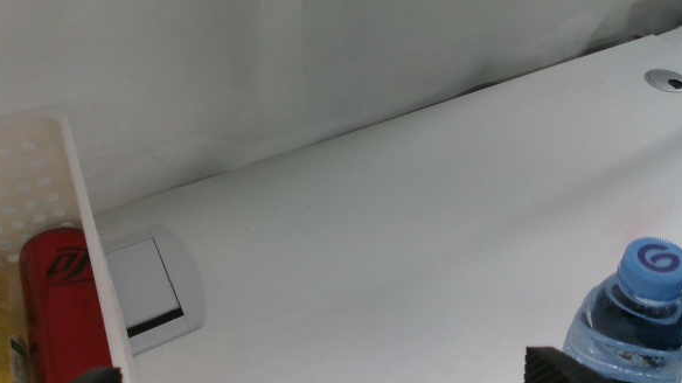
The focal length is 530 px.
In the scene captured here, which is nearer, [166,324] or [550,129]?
[166,324]

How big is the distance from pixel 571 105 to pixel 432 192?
0.20 metres

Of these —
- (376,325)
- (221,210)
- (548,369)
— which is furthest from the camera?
(221,210)

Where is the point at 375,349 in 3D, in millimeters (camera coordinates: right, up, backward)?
(26, -118, -391)

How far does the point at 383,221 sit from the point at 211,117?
7.37 inches

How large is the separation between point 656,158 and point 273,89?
0.38 meters

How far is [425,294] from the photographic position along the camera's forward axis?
41.8 cm

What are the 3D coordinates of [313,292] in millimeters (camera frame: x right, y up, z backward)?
(-22, -81, -425)

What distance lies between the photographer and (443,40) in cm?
58.1

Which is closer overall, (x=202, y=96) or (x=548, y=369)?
(x=548, y=369)

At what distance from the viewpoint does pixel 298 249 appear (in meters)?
0.46

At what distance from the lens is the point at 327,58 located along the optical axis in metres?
0.52

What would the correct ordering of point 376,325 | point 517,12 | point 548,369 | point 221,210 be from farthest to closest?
point 517,12 → point 221,210 → point 376,325 → point 548,369

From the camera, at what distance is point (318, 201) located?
1.606 feet

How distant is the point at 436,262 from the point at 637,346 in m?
0.18

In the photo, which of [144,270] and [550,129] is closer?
[144,270]

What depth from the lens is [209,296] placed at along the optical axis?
1.408ft

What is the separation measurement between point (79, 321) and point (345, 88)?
33.0 centimetres

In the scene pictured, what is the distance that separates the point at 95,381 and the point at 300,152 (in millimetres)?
440

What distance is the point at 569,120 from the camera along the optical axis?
0.54 m

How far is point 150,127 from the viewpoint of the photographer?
469mm

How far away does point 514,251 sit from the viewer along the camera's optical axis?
1.444ft

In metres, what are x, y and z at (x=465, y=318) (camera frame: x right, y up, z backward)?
(0.096, -0.098, -0.404)
